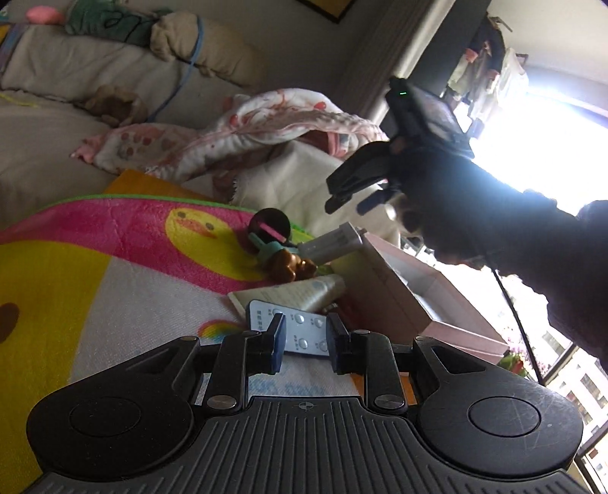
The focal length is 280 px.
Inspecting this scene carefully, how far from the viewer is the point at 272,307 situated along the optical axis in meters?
0.21

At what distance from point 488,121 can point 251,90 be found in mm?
1929

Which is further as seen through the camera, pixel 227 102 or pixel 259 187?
pixel 227 102

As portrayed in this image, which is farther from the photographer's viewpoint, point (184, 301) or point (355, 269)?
point (355, 269)

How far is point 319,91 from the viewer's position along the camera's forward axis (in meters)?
1.04

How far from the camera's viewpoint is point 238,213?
0.39 meters

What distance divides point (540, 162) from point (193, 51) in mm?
2668

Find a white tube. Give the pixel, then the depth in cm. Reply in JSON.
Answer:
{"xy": [304, 293], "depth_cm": 25.5}

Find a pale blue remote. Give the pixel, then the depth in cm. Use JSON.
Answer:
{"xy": [304, 323], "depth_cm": 22.3}

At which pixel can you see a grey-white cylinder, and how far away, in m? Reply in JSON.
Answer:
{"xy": [334, 242], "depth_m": 0.354}

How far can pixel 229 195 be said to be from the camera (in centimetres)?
41.1

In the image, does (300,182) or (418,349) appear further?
(300,182)

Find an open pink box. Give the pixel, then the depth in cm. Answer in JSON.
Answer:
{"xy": [437, 304], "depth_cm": 43.7}

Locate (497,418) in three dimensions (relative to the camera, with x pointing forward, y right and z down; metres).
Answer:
(0.047, 0.045, 0.039)

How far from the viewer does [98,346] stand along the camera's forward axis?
0.11m

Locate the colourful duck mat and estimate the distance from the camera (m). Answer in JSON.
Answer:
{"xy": [152, 266], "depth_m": 0.194}

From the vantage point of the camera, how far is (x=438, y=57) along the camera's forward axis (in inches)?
36.27

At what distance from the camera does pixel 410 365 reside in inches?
3.53

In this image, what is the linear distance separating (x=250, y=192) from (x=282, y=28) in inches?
38.83

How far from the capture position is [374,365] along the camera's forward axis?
7.9cm

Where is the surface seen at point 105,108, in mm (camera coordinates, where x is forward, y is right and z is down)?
(605, -583, -418)

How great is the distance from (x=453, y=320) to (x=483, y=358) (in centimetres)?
12.5
